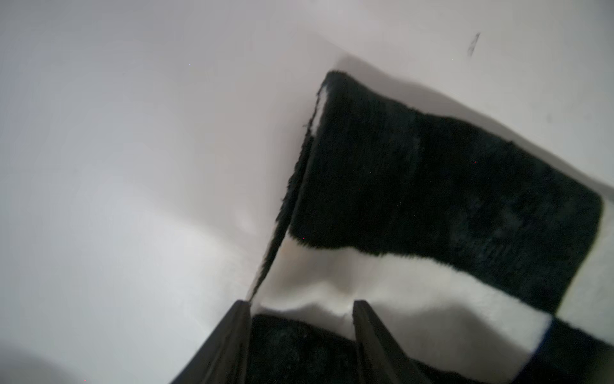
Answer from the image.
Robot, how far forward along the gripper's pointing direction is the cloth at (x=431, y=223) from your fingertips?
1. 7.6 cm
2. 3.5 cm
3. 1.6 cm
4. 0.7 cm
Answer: 2.
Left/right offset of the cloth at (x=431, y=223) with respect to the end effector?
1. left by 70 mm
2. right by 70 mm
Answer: 2.
